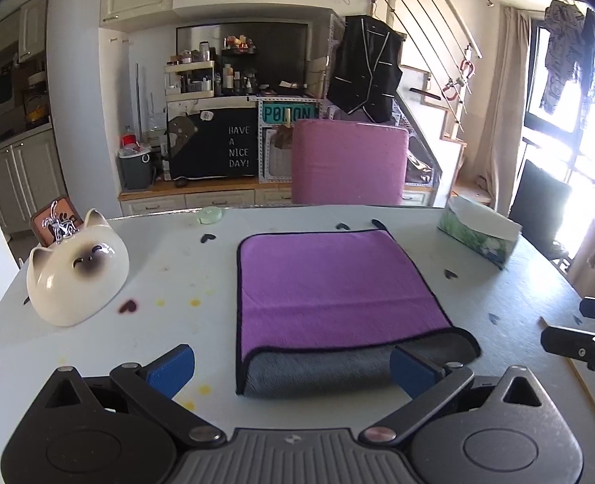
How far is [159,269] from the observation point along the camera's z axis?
1.423ft

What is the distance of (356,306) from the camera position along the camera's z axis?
1.278 feet

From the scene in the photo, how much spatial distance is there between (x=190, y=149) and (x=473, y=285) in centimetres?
186.2

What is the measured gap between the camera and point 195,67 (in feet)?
5.138

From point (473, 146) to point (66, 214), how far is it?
3.164 metres

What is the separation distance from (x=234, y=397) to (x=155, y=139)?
2.203m

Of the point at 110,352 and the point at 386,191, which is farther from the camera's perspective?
the point at 386,191

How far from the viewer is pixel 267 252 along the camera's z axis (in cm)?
47.7

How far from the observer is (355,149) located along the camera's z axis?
171.8 cm

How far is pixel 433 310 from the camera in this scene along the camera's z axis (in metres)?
0.388

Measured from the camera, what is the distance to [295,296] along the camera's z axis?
39.8 centimetres

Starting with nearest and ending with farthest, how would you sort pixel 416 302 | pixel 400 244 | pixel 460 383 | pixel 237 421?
pixel 460 383 < pixel 237 421 < pixel 416 302 < pixel 400 244

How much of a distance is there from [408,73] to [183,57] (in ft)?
4.767

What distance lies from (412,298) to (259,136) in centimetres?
163.7

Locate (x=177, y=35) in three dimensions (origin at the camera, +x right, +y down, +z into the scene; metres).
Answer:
(-0.852, -1.542, 1.654)

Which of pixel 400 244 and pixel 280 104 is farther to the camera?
pixel 280 104

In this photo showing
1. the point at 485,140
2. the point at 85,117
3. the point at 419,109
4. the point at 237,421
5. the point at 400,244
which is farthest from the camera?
the point at 485,140

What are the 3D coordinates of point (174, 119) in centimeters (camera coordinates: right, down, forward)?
(-79.0, -82.7, 171.4)

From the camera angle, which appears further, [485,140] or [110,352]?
[485,140]

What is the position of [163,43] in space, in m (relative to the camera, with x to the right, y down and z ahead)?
(-0.960, -1.504, 1.672)

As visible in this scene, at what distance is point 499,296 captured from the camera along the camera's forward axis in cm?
42.9

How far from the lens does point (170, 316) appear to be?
355 mm

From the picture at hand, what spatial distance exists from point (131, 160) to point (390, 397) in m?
2.060
